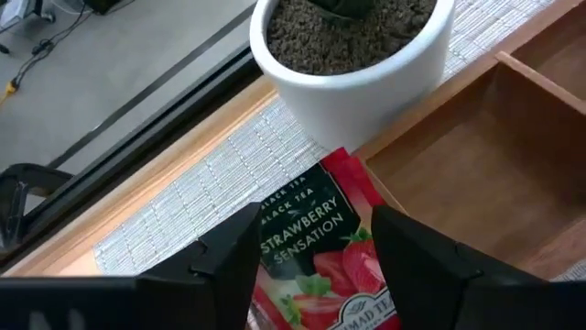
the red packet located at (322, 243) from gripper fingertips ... 1.2 centimeters
